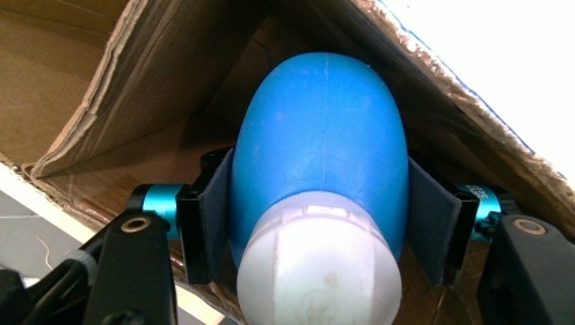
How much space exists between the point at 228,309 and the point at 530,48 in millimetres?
267

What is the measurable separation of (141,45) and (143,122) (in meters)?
0.053

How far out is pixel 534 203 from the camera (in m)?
0.084

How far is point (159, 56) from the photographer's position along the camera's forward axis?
0.101 metres

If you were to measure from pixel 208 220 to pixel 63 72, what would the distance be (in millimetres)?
129

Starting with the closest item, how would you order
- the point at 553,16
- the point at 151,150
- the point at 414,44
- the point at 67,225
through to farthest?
the point at 414,44 < the point at 151,150 < the point at 553,16 < the point at 67,225

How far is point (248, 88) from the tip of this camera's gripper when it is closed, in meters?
0.147

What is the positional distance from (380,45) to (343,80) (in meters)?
0.014

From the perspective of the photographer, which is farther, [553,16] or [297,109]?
[553,16]

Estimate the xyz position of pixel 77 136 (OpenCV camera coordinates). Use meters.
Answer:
(-0.060, -0.008, 0.083)

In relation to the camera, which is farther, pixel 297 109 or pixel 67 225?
pixel 67 225

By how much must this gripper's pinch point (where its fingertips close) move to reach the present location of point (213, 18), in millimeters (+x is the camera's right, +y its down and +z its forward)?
(-42, -70, 14)

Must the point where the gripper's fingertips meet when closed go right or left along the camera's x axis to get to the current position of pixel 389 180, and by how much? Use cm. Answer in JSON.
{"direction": "right", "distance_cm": 2.0}

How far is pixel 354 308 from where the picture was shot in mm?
57

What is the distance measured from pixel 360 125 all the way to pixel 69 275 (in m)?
0.078

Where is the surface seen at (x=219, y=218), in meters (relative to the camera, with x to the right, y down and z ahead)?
(-0.020, 0.016, 0.084)

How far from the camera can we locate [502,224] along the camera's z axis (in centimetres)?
6.7

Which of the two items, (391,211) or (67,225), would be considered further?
(67,225)

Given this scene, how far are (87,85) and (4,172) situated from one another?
0.760 feet

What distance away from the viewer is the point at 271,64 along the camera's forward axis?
0.757 feet

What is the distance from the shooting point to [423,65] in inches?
2.87

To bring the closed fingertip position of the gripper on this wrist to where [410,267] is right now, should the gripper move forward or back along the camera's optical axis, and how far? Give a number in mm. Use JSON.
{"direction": "forward", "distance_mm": 41}

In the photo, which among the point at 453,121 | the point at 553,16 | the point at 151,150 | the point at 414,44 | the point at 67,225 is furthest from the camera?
the point at 67,225

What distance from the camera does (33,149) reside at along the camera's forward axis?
94 mm

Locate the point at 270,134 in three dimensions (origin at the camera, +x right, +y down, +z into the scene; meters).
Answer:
(-0.005, -0.008, 0.086)

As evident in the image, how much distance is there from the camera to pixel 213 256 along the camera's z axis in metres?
0.080

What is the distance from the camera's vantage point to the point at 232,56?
0.210 metres
